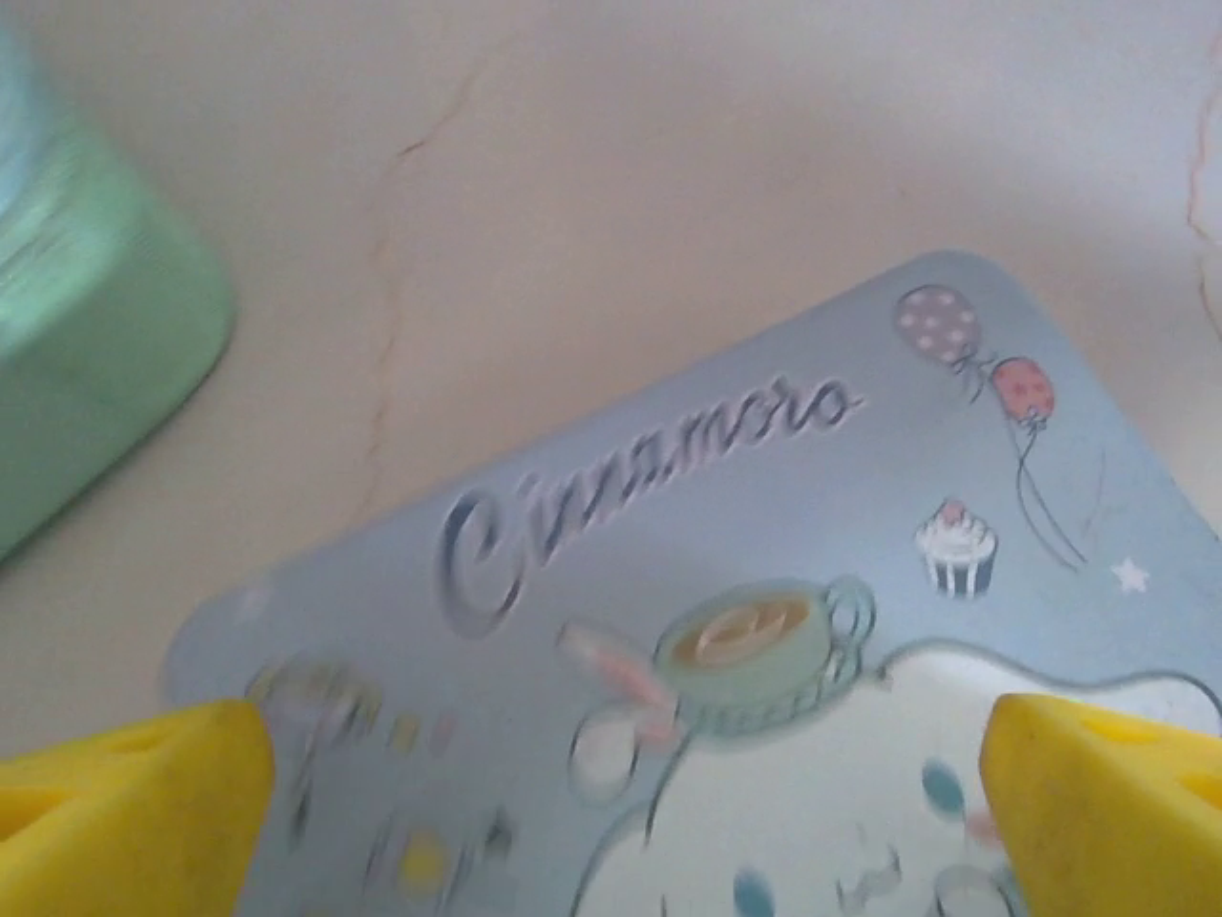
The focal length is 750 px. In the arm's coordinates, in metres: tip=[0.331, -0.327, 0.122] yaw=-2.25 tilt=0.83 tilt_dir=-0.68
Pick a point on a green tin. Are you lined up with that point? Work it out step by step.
Green tin: at (96, 325)
Going straight down, the gripper lands at: (622, 748)
Gap right in the picture: about -0.128 m
Gap up in the picture: about 0.096 m
Picture right, in the arm's axes = (cos(yaw), sin(yaw)) = (cos(-2.25), sin(-2.25)) = (-0.628, -0.778)
Picture up, in the arm's axes = (-sin(yaw), cos(yaw)) = (0.778, -0.628)
Move = gap right * picture right + gap up * picture up = -0.128 * (-0.628, -0.778) + 0.096 * (0.778, -0.628) = (0.155, 0.039) m
Goal = tip + move = (0.331, -0.327) + (0.155, 0.039) = (0.486, -0.288) m
Length of the move = sqrt(0.155^2 + 0.039^2) = 0.160 m
Lined up (within 0.02 m)? 0.160 >= 0.02, so no
